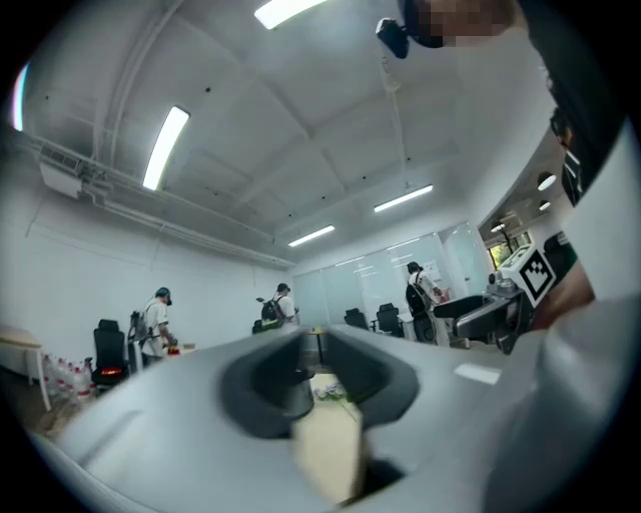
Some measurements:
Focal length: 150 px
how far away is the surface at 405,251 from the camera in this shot 365.9 cm
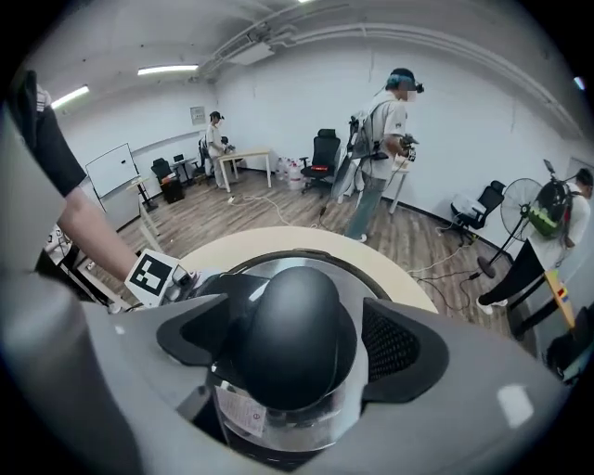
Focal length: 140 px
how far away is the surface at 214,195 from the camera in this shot 279.1 cm
